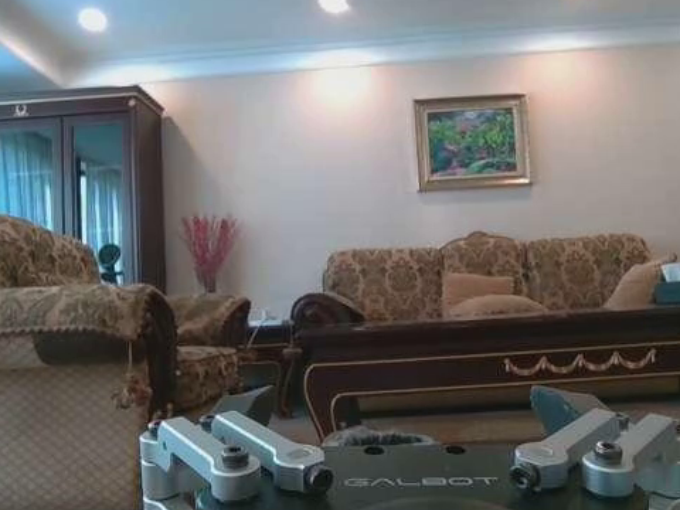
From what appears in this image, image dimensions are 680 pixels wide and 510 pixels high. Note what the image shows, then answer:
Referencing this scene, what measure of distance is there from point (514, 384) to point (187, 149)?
10.346 feet

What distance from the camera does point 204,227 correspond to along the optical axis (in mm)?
3817

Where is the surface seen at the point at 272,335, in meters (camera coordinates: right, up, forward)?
(-0.364, -0.438, 3.061)

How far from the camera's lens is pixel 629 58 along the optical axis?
152.83 inches

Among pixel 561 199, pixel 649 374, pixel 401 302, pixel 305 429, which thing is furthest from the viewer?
pixel 561 199

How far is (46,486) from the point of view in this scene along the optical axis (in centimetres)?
155.4

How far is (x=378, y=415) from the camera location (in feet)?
9.439

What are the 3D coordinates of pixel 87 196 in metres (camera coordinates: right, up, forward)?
(-1.641, 0.381, 3.732)

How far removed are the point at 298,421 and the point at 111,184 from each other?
199.8 cm

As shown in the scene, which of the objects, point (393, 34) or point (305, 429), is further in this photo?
point (393, 34)

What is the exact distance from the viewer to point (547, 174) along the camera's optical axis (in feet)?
12.608

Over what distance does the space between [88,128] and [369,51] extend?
198.2 cm

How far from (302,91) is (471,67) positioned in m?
1.223

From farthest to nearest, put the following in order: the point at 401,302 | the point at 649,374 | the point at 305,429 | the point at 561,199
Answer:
1. the point at 561,199
2. the point at 401,302
3. the point at 305,429
4. the point at 649,374

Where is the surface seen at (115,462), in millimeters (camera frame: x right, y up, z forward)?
(-618, -573, 1554)

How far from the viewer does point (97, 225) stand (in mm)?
3711

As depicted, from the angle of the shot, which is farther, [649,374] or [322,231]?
[322,231]

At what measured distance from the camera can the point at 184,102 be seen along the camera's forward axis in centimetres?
413.8

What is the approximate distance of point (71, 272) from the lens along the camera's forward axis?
7.682 ft

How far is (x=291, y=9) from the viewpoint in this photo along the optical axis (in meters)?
3.693

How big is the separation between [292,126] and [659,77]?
263.9cm

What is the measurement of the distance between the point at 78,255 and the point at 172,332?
37.82 inches
